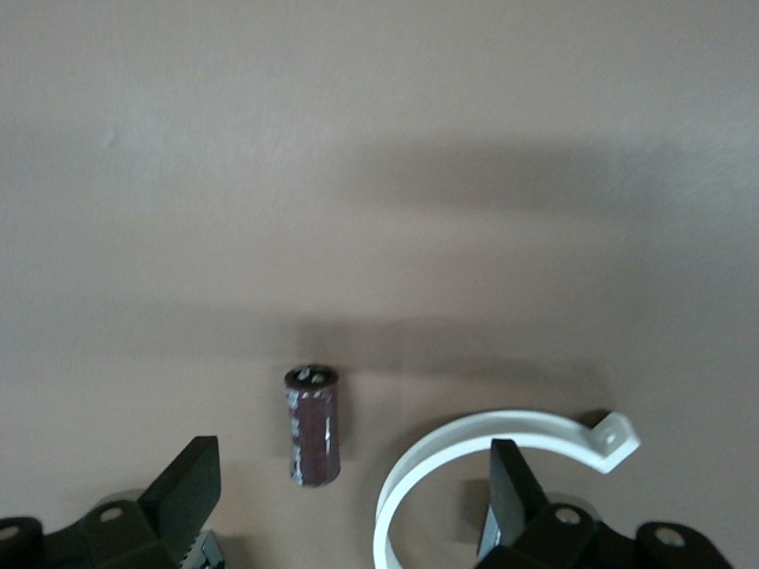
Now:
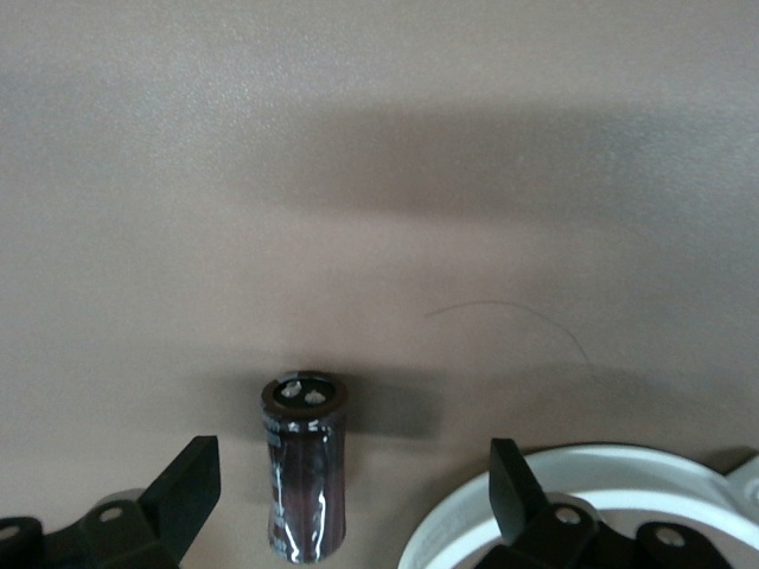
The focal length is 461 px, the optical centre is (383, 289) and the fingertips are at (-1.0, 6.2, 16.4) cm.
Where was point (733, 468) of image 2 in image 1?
[596, 424]
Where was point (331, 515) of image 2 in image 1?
[330, 454]
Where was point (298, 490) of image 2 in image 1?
[308, 436]
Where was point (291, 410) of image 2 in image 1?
[303, 386]
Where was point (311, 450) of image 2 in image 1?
[316, 410]
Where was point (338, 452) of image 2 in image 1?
[333, 412]
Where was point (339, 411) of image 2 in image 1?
[334, 385]
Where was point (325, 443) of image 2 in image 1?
[325, 406]
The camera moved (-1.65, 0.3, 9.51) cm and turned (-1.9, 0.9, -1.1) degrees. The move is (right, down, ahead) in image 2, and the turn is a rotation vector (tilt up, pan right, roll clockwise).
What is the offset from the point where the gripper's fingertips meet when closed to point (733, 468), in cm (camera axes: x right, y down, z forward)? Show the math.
Match in image 1: (596, 424)
Lens distortion: small
With the camera's turn undone = (596, 424) rotated by (1.9, -0.9, 1.1) degrees = (583, 411)
Parallax in x = 583 - 733 = -150 px
Pixels from centre = 583 - 383 = 200 px
Depth = (focal length * move right - pixels from centre * move ahead) / parallax = (461 * (-1.65) - 200 * 9.51) / (-150) = (-760.65 - 1902) / (-150) = -2662.65 / (-150) = 17.8 cm
Right of the camera: about 13.7 cm
Down from the camera: about 7.0 cm
Offset = (right, down, depth) - fingertips = (13.7, 7.0, 17.8) - (-1.0, 6.2, 16.4) = (14.7, 0.8, 1.4) cm
Is that point where the fingertips would close? no
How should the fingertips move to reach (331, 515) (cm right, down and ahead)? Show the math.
Match in image 1: (330, 454)
Lens distortion: small
With the camera's turn undone = (330, 454) rotated by (1.9, -0.9, 1.1) degrees = (320, 436)
Parallax in y = 436 - 515 = -79 px
Pixels from centre = 436 - 289 = 147 px
Depth = (focal length * move down - pixels from centre * move ahead) / parallax = (461 * 0.3 - 147 * 9.51) / (-79) = (138.3 - 1397.97) / (-79) = -1259.67 / (-79) = 15.9 cm
Right of the camera = (x - centre x) * depth / focal length = (331 - 383) * 15.9 / 461 = -1.8 cm
Down from the camera = (y - centre y) * depth / focal length = (515 - 289) * 15.9 / 461 = 7.8 cm
Offset = (right, down, depth) - fingertips = (-1.8, 7.8, 15.9) - (-1.0, 6.2, 16.4) = (-0.8, 1.6, -0.5) cm
Is that point where the fingertips would close? maybe
